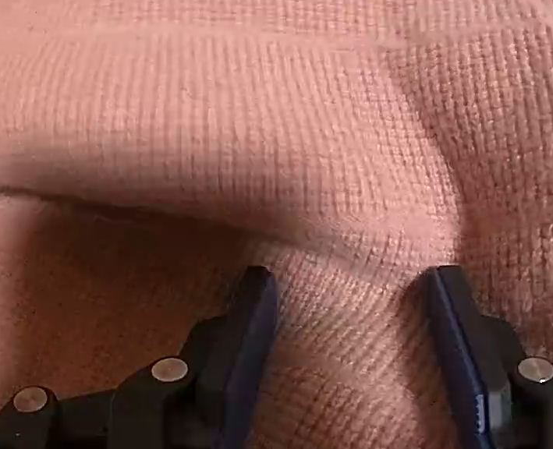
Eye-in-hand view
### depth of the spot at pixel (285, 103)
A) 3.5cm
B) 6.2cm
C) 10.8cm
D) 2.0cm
C)

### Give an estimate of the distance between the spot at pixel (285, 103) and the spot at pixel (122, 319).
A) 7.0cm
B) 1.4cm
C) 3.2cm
A)

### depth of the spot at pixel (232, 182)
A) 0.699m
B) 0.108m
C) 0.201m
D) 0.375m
B)

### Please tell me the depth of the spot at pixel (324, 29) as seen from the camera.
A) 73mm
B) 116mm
B)

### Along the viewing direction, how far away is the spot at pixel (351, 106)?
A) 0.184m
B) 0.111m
B)

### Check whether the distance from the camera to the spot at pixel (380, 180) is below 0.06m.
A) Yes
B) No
B)

